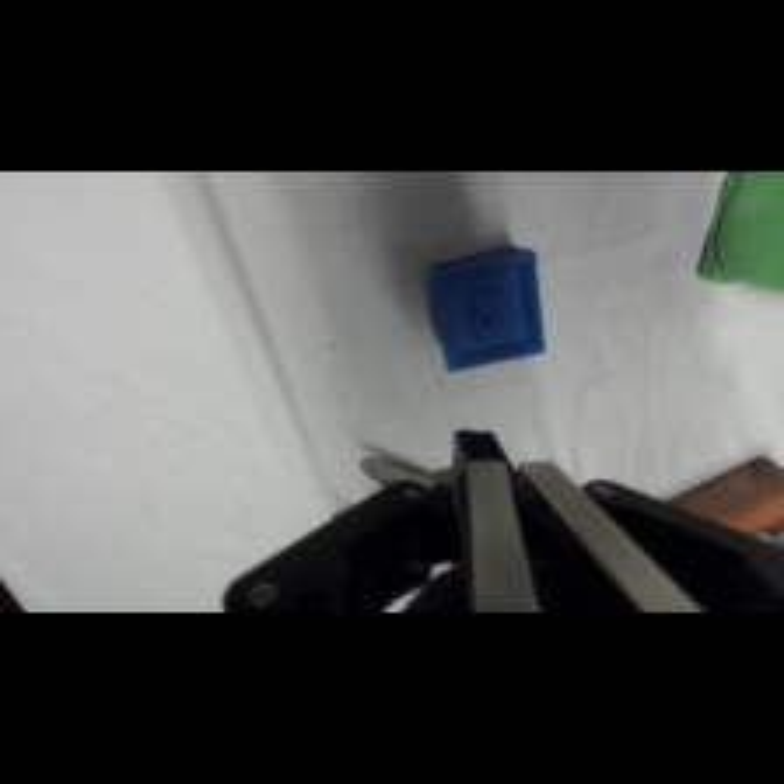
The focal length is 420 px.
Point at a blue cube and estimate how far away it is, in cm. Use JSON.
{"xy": [488, 309], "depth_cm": 22.9}
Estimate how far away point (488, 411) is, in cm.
30.1
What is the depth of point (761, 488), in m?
0.292
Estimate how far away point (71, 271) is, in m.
0.277
